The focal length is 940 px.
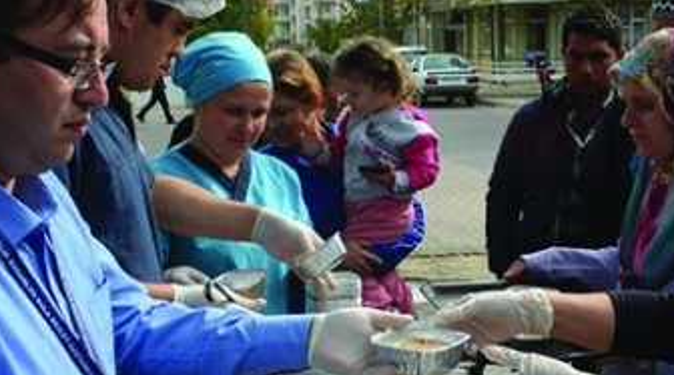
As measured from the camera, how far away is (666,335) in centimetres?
202

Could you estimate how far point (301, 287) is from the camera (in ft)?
10.0

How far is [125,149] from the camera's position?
7.50ft

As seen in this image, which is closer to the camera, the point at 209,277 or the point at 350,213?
the point at 209,277

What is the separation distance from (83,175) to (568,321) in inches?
45.7

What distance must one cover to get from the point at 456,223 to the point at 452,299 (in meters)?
6.81

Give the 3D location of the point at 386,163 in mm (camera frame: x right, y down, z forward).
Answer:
(213, -103, 4036)

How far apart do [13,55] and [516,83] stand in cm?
3102

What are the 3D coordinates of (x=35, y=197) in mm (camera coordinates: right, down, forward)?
(-489, 18, 1576)

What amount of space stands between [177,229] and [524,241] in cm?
166

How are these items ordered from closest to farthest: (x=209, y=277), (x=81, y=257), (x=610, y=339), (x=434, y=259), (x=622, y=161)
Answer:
(x=81, y=257) → (x=610, y=339) → (x=209, y=277) → (x=622, y=161) → (x=434, y=259)

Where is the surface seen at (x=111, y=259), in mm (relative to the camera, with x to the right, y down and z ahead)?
(-467, 152, 1990)

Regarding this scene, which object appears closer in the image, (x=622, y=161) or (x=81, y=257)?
(x=81, y=257)

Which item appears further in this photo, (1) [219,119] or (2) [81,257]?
(1) [219,119]

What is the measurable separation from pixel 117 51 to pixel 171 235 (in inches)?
25.8

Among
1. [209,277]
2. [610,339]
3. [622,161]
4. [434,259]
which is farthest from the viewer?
[434,259]

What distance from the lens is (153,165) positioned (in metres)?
3.03

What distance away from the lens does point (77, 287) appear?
1.58m

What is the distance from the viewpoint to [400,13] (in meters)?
38.4

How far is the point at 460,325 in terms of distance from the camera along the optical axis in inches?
86.7

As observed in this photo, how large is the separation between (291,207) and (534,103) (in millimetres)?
1309

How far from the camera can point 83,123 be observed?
5.05ft

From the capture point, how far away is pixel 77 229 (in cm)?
172
